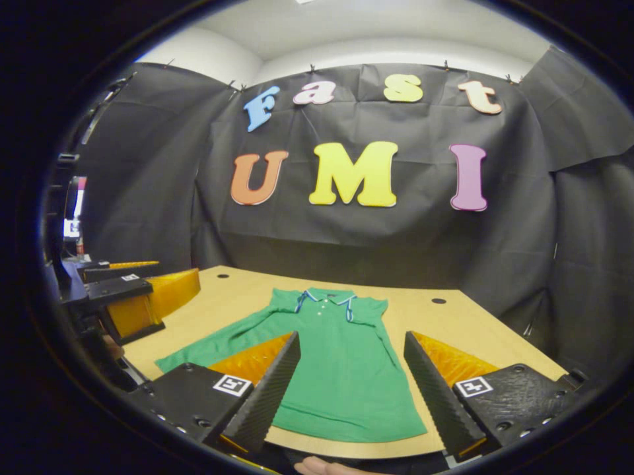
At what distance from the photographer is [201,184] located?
103.5cm

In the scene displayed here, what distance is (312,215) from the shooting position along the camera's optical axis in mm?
842

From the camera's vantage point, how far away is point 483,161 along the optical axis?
593 millimetres

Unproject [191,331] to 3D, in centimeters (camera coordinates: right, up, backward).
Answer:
(-30.4, -23.6, -37.9)

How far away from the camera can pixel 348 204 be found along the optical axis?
2.639 ft

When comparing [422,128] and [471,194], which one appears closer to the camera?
[471,194]

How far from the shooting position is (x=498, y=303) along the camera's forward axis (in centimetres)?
56.7

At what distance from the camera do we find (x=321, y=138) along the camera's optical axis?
86.4 centimetres

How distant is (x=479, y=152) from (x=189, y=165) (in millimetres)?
1437

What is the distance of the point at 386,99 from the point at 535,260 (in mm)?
1071

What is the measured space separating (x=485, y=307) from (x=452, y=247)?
326mm

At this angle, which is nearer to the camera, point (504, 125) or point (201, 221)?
point (504, 125)

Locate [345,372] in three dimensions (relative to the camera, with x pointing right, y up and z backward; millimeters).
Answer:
(39, -271, -301)

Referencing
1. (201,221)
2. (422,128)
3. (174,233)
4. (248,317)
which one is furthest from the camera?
(201,221)

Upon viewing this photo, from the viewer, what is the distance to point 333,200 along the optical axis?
0.822 meters

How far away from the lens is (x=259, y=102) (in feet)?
3.379

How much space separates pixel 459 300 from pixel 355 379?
1.729 feet

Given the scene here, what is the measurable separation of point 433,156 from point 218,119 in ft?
4.191

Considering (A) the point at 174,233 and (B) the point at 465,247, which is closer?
(B) the point at 465,247

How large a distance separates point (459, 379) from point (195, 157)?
1.387 metres

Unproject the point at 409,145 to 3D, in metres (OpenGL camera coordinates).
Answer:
(0.360, 0.437, -0.733)

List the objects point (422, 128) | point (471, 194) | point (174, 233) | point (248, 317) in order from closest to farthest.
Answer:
point (248, 317)
point (471, 194)
point (422, 128)
point (174, 233)

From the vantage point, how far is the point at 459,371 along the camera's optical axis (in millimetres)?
70
